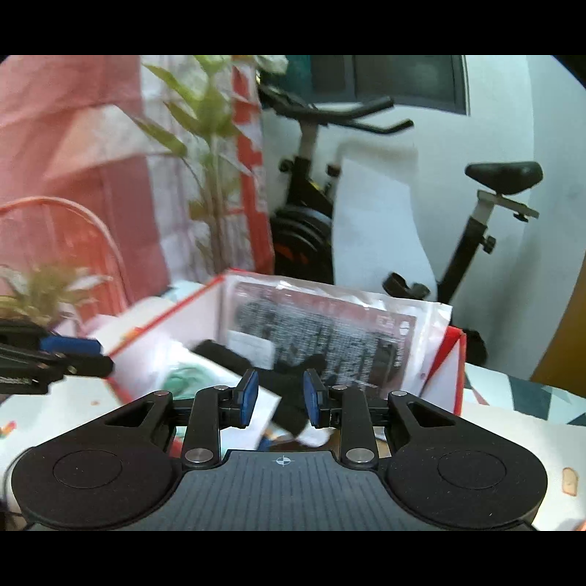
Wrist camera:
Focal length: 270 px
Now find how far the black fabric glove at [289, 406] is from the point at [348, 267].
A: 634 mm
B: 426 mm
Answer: A
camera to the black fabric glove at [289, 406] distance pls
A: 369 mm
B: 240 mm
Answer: B
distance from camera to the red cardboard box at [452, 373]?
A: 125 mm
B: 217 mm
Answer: B
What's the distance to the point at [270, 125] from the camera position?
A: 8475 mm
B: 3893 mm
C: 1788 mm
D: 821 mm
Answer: D
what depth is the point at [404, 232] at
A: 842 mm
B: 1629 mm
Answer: A
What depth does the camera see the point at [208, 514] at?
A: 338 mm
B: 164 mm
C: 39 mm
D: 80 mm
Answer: C
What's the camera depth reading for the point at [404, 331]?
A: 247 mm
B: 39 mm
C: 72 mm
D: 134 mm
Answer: A
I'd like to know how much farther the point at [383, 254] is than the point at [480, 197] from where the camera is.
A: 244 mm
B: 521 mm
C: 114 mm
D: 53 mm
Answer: A
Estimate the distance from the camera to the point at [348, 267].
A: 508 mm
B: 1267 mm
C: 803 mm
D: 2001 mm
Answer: C
